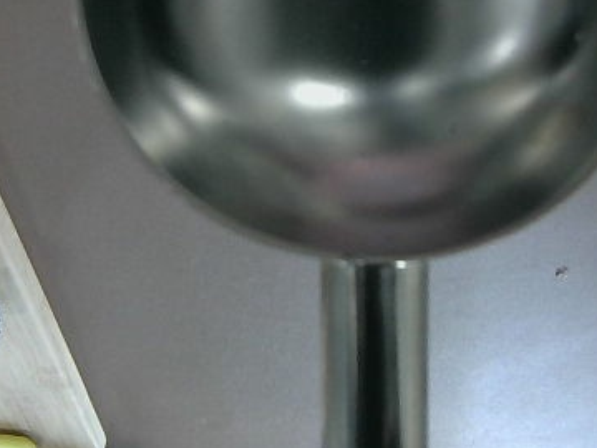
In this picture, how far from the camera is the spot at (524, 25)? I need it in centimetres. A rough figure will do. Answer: It's 14cm away.
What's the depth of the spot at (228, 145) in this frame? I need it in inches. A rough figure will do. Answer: About 5in.
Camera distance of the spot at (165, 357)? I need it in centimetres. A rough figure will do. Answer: Roughly 44cm.
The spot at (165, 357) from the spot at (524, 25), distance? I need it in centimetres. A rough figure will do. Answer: Estimated: 35cm.
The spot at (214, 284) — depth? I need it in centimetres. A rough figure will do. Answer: Close to 40cm.
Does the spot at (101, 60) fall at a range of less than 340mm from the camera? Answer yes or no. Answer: Yes.
